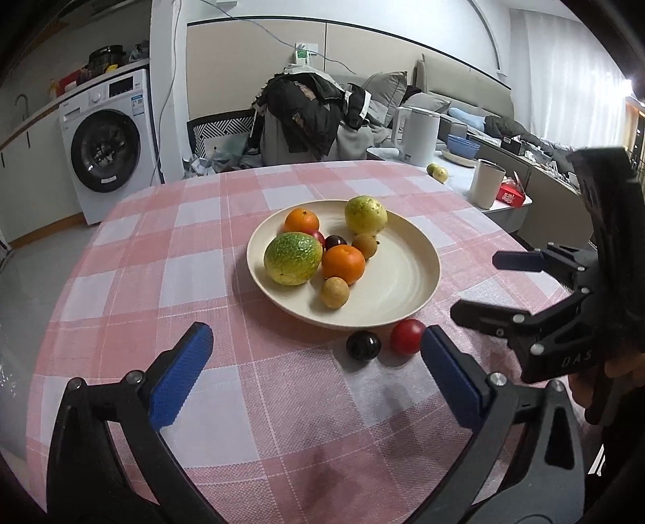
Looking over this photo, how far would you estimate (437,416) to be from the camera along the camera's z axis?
162mm

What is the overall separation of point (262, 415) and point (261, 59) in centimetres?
214.7

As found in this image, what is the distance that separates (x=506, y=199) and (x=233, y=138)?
204.0 cm

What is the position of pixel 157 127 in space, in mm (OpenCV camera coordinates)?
(-1025, -816, 1215)

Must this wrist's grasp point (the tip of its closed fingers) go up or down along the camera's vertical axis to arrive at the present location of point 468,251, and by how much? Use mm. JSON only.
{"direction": "up", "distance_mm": 37}

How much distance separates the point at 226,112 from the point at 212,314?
6.686 ft

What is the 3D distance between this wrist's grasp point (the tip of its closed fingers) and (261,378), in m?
0.109

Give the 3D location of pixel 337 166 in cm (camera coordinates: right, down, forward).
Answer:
(5.7, -22.6, 62.2)

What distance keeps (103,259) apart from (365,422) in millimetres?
432

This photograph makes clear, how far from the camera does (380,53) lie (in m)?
1.680

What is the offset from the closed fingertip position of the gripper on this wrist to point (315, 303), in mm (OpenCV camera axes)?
(0, 19, 130)

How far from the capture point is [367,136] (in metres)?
1.431

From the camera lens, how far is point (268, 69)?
156.5 centimetres

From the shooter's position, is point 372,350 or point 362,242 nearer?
point 372,350

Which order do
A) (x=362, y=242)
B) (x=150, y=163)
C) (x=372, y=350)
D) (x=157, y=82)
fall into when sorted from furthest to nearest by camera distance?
1. (x=150, y=163)
2. (x=157, y=82)
3. (x=362, y=242)
4. (x=372, y=350)

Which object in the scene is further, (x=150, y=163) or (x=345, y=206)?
(x=150, y=163)

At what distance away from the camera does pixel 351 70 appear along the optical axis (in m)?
1.749

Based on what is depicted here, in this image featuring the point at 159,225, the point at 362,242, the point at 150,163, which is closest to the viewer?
the point at 362,242

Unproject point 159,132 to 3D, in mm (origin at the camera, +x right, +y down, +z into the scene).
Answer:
(-1019, -787, 1244)

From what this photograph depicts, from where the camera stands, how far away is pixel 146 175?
1.334 m

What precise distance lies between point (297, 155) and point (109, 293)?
1.345 meters

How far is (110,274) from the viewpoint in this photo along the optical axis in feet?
0.901

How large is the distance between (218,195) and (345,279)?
34.2cm

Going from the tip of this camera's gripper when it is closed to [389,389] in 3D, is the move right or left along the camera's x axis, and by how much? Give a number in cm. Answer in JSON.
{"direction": "right", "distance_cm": 6.5}

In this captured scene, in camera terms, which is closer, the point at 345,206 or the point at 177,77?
the point at 345,206

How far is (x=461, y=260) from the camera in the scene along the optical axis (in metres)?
0.332

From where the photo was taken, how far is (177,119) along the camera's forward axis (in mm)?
1289
